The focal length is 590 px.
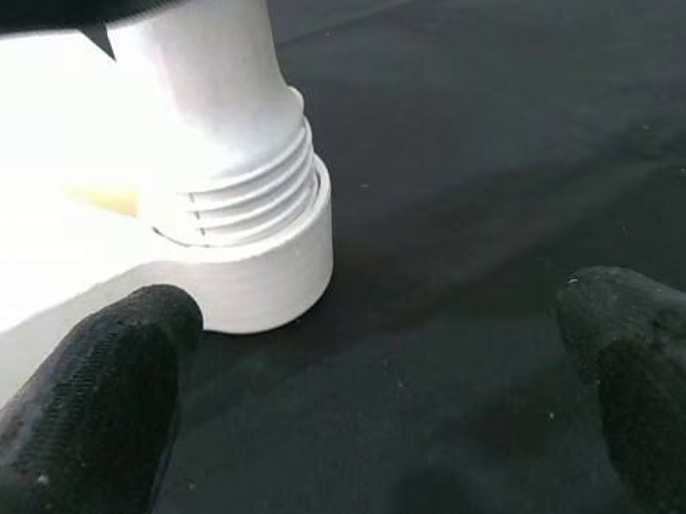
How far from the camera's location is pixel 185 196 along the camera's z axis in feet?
0.553

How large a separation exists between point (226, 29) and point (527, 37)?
0.294 meters

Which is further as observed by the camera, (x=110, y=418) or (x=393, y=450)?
(x=393, y=450)

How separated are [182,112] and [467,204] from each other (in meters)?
0.148

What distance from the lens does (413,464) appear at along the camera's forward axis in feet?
0.599

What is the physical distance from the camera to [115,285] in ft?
0.589

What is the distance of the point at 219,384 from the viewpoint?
20.6cm

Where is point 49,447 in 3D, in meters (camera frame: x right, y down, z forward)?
(-0.031, 0.020, 0.063)

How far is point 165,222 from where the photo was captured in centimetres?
18.1

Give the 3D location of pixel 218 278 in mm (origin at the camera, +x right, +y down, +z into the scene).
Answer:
(-40, 7, 189)

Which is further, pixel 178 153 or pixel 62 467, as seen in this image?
pixel 178 153

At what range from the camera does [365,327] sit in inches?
8.64

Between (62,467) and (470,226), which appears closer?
(62,467)

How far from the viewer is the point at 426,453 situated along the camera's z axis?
0.185m

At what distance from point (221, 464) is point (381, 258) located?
0.335 ft

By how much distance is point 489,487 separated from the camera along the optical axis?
17.5 cm

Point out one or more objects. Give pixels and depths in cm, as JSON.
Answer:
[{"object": "corner socket", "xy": [254, 269], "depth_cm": 19.0}]

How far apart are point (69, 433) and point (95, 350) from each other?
0.040ft
